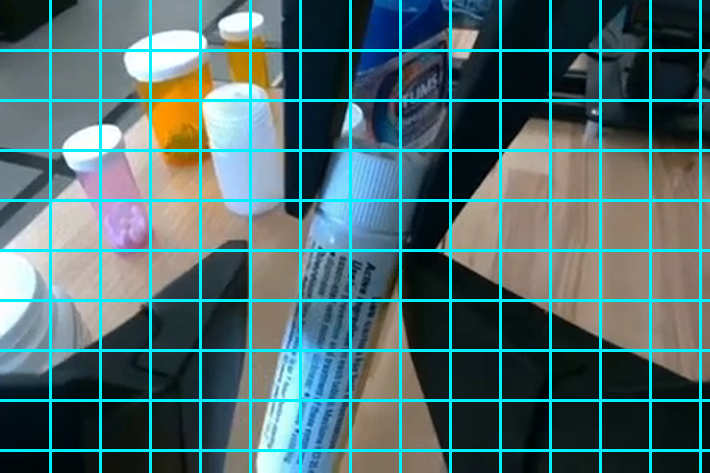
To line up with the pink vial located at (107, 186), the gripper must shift left.
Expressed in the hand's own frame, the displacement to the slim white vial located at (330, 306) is 0.2 centimetres to the left, 0.2 centimetres down and 1.0 centimetres back.
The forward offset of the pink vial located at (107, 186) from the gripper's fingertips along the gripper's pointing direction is 13.5 centimetres.
